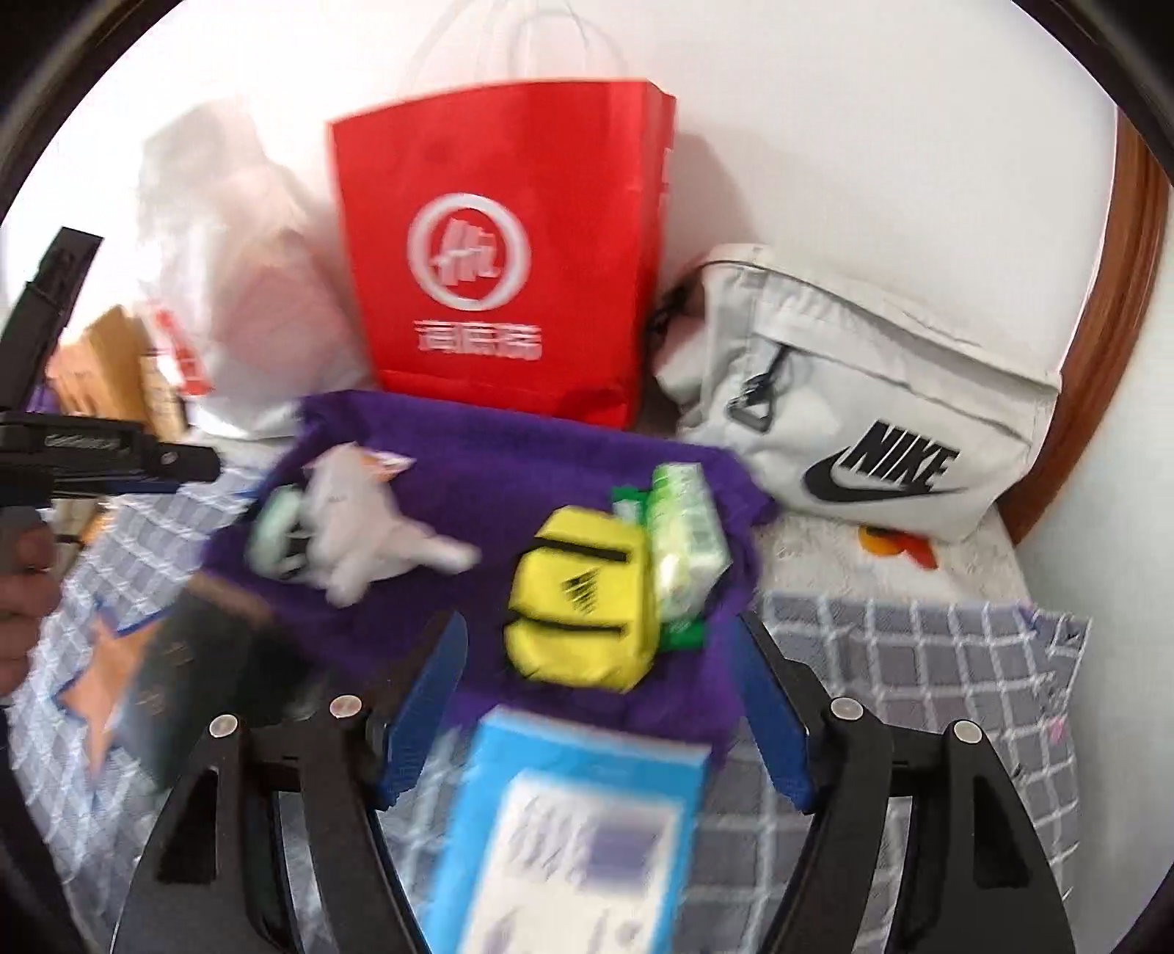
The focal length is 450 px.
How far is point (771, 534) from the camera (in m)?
0.310
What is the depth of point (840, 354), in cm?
24.9
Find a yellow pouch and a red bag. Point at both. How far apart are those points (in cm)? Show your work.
Yellow pouch: pixel (585, 624), depth ≈ 22.9 cm
Red bag: pixel (503, 213), depth ≈ 23.5 cm
Offset across the image ≈ 24.6 cm
Depth offset = 23.5 − 22.9 = 0.6 cm
Total distance = √(offset across the image² + depth offset²) = √(24.6² + 0.6²) = 24.6 cm
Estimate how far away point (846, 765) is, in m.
0.056
